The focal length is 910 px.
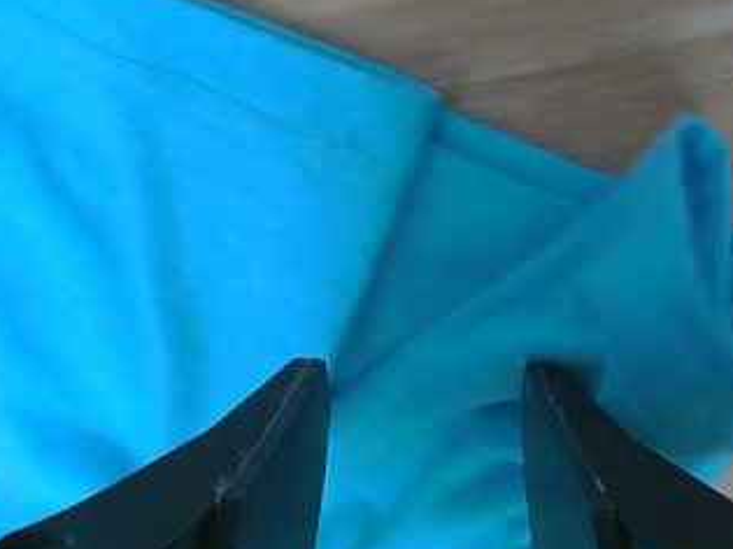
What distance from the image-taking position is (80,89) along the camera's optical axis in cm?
17.7

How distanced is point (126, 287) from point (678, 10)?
0.378 ft

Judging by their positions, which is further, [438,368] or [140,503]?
[438,368]

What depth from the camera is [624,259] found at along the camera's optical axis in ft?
0.448

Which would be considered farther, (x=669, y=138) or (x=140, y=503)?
(x=669, y=138)

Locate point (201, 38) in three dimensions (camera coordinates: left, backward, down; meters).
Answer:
(0.029, -0.165, -0.042)

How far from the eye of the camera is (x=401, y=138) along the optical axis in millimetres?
154

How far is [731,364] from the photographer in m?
0.131

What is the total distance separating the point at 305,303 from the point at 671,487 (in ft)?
0.301

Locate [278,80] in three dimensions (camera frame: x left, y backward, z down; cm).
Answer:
(1.5, -16.1, -3.4)

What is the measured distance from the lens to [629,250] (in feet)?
0.446

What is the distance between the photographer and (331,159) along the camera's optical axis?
161mm

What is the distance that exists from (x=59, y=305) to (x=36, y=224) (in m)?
0.017

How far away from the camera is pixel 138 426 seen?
19.4 cm

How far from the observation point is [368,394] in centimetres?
16.6

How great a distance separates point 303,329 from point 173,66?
2.11 inches

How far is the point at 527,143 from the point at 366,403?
0.181 ft

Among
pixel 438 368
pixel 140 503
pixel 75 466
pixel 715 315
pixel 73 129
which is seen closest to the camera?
pixel 140 503

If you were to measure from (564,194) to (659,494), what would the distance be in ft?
0.224

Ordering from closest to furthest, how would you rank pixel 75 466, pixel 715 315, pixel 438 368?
pixel 715 315 → pixel 438 368 → pixel 75 466

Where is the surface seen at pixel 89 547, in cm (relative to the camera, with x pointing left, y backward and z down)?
(2.1, -7.2, 2.1)

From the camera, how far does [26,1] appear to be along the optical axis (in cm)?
17.3

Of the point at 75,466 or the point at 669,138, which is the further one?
the point at 75,466
